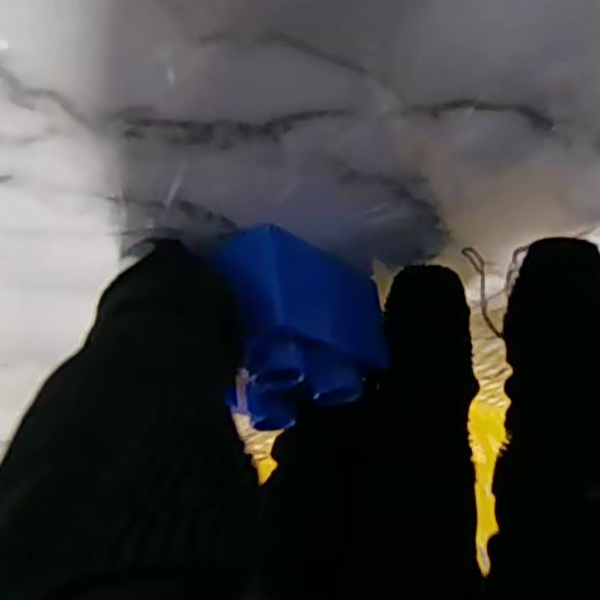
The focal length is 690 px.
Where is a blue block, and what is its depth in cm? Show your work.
Location: (310, 302)
Edge pixels: (289, 233), (311, 399)
Size in the image = sqrt((311 - 289)**2 + (399 - 233)**2) = 167 px
True size ~ 2.9 cm
Distance = focal length * true size / size in the image = 690 * 2.9 / 167 = 12.0 cm
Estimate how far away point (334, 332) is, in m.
0.113
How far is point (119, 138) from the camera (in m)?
0.091
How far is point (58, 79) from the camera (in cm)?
8.0
